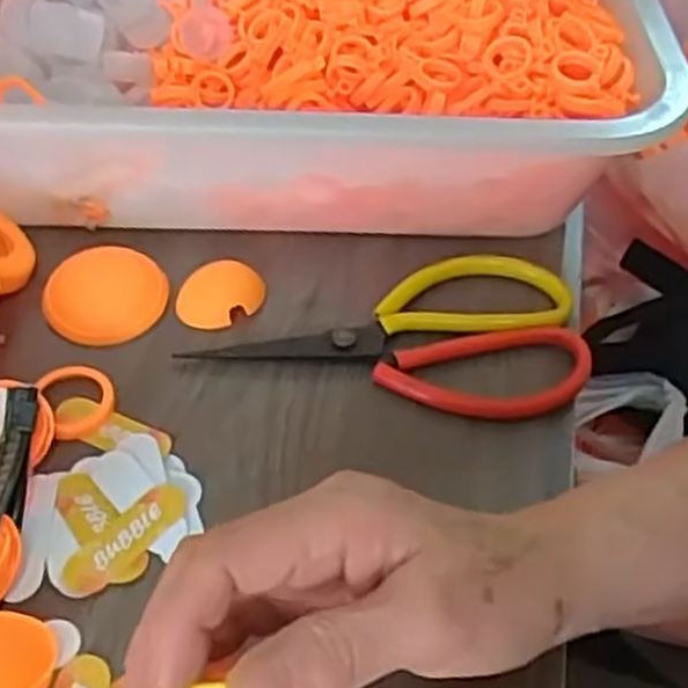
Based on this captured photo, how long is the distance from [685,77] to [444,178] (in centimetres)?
11.2

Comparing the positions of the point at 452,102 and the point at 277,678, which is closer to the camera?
the point at 277,678

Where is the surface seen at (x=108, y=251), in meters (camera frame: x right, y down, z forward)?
(-0.110, -0.043, 0.428)

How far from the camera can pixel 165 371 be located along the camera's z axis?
397 millimetres

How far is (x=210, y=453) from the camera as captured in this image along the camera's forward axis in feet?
1.212

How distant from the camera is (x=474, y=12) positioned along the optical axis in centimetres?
45.1

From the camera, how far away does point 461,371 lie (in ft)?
1.321

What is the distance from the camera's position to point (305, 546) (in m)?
0.244

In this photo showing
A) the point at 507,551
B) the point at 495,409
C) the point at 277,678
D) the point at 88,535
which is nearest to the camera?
the point at 277,678

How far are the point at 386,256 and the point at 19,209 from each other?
0.179 meters

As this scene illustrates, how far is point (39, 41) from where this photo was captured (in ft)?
1.608

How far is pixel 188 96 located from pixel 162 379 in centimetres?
17.3

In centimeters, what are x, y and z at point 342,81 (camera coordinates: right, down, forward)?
(-0.1, -13.7, 47.5)

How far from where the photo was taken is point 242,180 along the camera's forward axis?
0.413m

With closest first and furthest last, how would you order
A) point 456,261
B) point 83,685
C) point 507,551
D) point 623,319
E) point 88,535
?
point 507,551
point 83,685
point 88,535
point 456,261
point 623,319

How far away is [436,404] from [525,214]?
113 mm

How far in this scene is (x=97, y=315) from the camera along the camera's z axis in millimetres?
409

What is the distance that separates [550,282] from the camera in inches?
16.70

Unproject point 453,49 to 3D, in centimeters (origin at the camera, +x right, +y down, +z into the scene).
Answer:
(5.5, -14.8, 45.8)

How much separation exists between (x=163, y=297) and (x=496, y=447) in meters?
0.165

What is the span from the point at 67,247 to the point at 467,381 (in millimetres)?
209

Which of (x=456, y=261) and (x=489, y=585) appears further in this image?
(x=456, y=261)

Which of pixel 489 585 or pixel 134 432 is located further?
pixel 134 432
